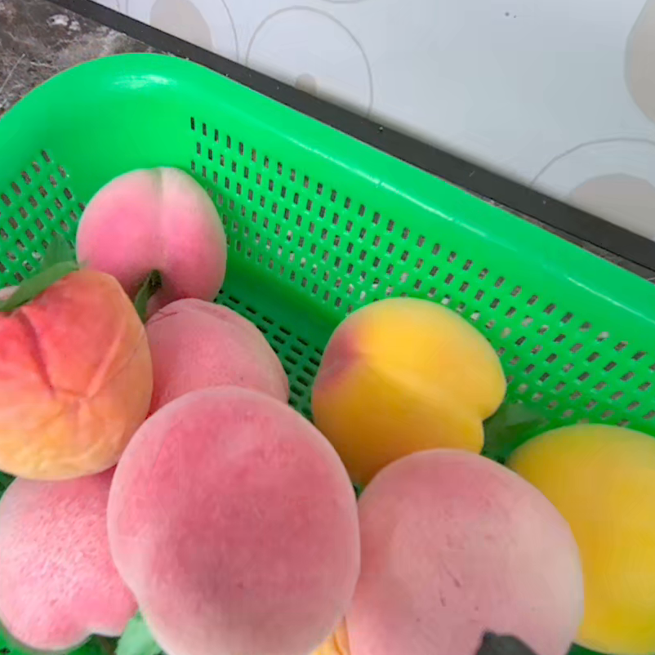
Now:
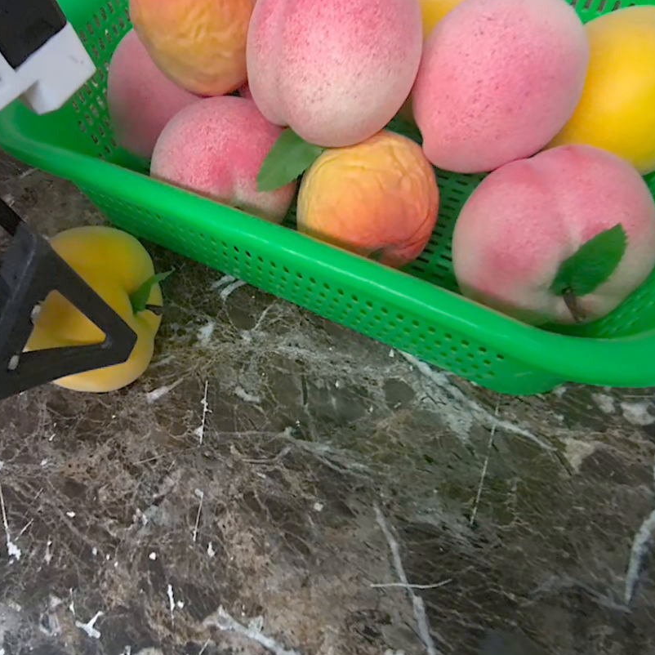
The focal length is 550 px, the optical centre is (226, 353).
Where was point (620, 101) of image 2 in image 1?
[608, 606]
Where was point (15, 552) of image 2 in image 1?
out of view
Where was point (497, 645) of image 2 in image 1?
on the gripper
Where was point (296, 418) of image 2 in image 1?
out of view
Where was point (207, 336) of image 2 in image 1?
out of view
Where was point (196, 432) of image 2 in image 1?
out of view
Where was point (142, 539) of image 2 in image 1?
out of view
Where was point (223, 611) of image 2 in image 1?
out of view
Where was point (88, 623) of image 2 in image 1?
out of view
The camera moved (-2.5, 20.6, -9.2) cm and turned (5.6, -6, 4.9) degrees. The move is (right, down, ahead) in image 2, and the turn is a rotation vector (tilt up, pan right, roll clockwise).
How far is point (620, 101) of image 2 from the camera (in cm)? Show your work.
Same point in image 1: (608, 606)
Lens distortion: small, but non-square pixels can throw off triangulation
Depth ≈ 26.8 cm
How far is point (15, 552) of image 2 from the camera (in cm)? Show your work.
Same point in image 1: out of view, so can't triangulate
Depth ≈ 29.0 cm
